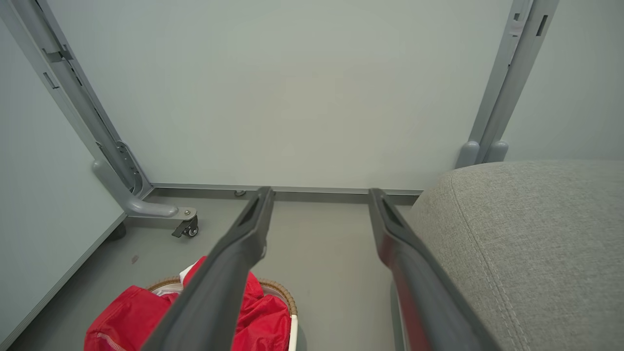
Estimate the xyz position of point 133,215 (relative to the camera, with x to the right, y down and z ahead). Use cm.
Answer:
(-51.1, 11.7, 67.0)

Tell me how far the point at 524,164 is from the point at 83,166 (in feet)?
2.86

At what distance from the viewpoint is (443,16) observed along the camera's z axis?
429 mm

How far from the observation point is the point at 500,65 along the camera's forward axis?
0.47 meters

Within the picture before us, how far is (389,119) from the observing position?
22.04 inches

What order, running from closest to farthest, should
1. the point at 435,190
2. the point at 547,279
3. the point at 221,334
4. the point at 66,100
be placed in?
the point at 221,334 < the point at 547,279 < the point at 435,190 < the point at 66,100

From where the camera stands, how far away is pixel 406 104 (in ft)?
1.75

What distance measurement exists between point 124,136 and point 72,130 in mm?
154

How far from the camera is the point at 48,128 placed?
478mm

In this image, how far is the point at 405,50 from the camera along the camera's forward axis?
471mm

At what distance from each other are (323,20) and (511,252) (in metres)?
0.47

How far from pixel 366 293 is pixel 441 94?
46.5 centimetres

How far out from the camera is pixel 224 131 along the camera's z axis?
0.63 metres

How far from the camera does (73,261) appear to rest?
53.5 centimetres

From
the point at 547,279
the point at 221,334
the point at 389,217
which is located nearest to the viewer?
the point at 221,334

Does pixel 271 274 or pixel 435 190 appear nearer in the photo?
pixel 435 190

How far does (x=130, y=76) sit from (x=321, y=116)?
47.6 centimetres

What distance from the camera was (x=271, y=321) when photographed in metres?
0.35

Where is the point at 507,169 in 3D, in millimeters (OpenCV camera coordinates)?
(256, -6, 306)

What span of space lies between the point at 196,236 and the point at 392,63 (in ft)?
2.23

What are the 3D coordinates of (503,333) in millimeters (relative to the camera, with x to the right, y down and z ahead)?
(151, 126, 181)

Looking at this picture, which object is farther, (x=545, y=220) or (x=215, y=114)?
(x=215, y=114)

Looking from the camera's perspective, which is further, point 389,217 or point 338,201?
point 338,201
